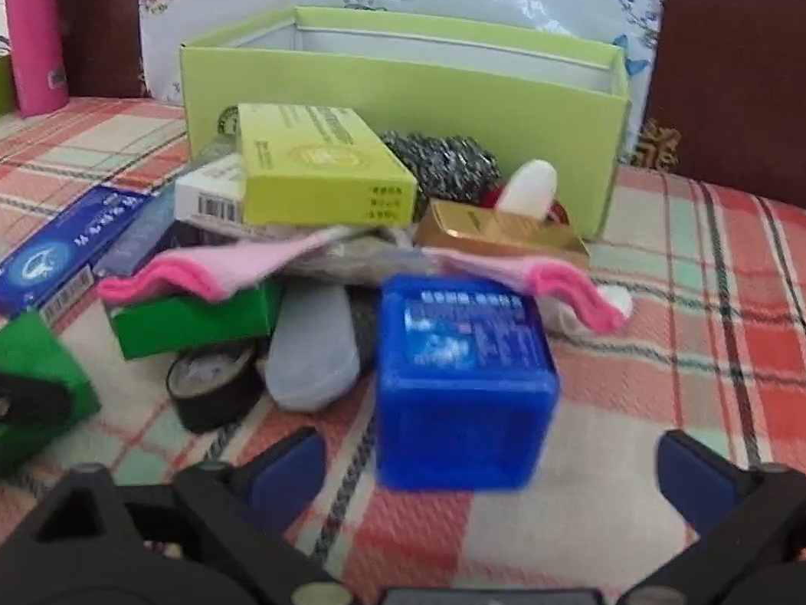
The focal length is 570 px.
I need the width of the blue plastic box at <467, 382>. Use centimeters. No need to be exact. 5 cm
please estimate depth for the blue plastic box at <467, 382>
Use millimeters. 156 mm
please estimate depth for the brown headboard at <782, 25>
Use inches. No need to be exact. 14 in
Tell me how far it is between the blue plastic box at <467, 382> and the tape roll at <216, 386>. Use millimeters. 94 mm
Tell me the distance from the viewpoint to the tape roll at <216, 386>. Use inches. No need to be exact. 7 in
